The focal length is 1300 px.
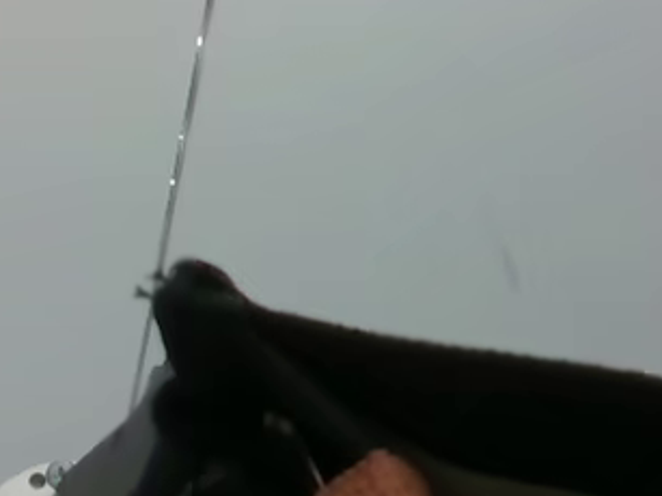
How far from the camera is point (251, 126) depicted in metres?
0.814

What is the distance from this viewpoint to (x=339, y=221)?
825 mm

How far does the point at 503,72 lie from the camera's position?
0.873m

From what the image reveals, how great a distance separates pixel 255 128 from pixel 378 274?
0.120 meters

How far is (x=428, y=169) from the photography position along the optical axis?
2.782 ft

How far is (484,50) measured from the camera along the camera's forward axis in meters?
0.871

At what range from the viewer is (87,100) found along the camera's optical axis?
78.4cm

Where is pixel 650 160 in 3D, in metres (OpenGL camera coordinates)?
(0.221, 0.061, -0.898)

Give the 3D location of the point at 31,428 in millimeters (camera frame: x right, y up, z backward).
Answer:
(-170, -103, -751)

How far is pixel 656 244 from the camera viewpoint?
0.890 meters

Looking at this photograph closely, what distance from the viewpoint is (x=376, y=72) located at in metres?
0.845

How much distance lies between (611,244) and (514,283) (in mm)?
78

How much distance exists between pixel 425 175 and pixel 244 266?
0.447 ft

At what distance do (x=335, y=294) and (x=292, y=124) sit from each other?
0.111 meters

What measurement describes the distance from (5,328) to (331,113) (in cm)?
24.1

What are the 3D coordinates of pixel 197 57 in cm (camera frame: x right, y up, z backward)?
(-8.2, 11.7, -80.8)

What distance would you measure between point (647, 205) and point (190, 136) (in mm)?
319

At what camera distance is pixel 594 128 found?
888 millimetres

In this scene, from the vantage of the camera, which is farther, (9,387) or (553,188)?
(553,188)
